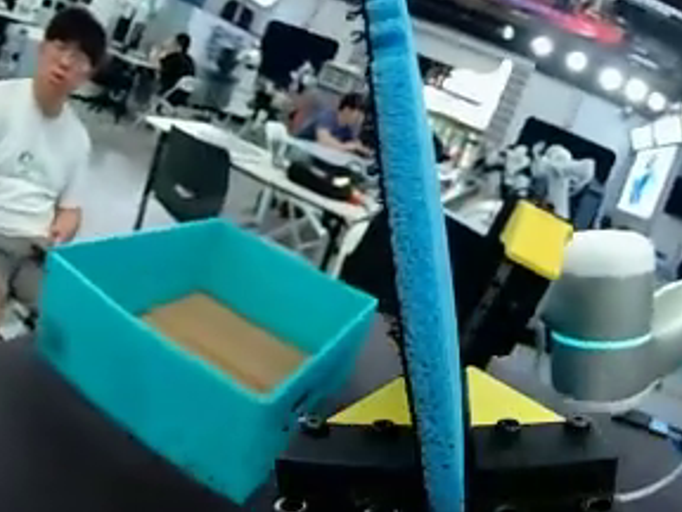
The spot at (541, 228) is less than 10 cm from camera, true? no
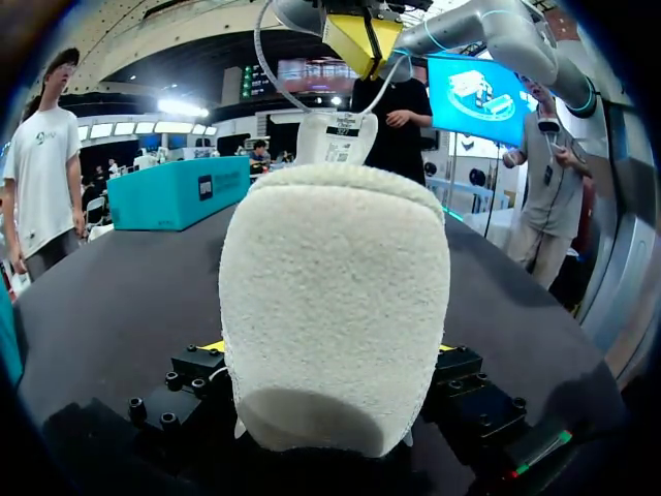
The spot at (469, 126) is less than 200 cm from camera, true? yes
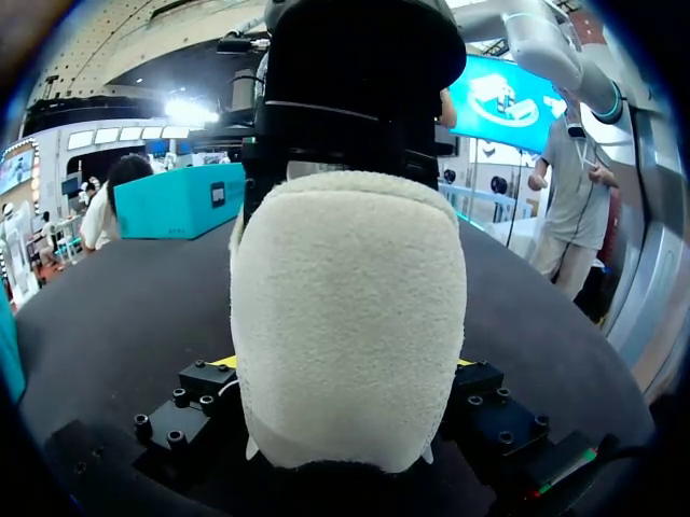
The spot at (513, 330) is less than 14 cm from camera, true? no
